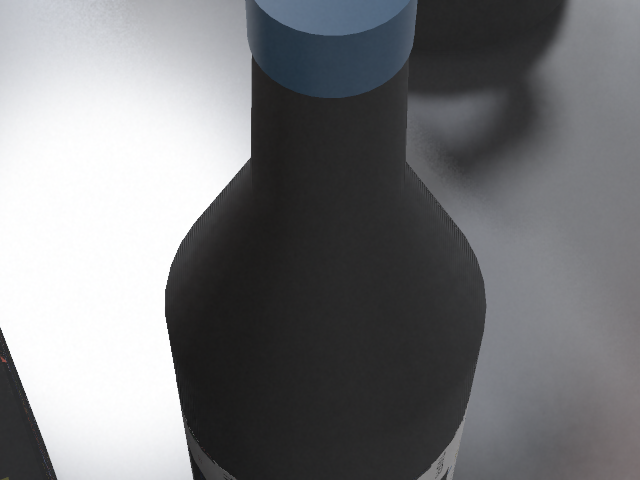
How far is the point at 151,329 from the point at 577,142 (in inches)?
7.44

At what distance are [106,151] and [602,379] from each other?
216 mm

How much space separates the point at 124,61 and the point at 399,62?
37.7 cm

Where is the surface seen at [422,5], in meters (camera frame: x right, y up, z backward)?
(0.041, 0.095, -0.595)

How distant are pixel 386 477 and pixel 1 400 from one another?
93mm

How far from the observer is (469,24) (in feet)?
1.985

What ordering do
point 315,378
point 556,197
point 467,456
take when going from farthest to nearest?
point 556,197 > point 467,456 > point 315,378

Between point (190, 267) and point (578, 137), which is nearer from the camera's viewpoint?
point (190, 267)

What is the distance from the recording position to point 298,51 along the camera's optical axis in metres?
0.247

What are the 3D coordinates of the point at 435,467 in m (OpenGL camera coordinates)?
(0.029, -0.057, -0.370)

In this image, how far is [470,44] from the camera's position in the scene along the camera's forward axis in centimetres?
61.6

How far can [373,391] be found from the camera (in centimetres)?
32.1

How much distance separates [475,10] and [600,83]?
0.063 m

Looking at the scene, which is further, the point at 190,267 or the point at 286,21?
the point at 190,267

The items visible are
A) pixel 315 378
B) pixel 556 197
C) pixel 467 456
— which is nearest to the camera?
pixel 315 378

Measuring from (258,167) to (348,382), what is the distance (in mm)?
57

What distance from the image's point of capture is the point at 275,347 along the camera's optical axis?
0.314m

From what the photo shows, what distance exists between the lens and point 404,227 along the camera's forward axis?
304 mm

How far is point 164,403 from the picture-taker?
1.762 feet

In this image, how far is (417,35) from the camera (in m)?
0.612

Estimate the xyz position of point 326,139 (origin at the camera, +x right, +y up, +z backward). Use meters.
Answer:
(0.001, 0.018, -0.267)

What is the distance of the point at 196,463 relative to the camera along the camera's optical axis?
38.7 cm
